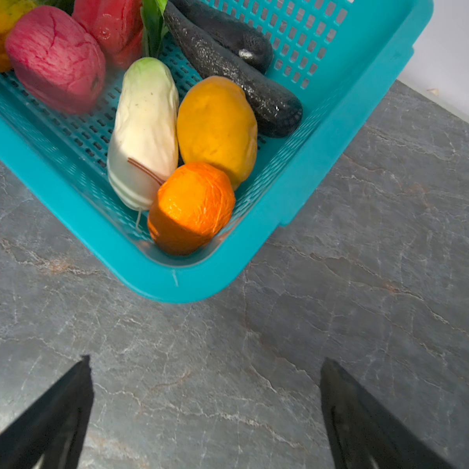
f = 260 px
With x increasing rightward, is the step dx from the image centre to the teal basket @ x=341, y=43 positive? Yes
Where should a highlight box go to cover the food @ x=57, y=57, left or right? Left
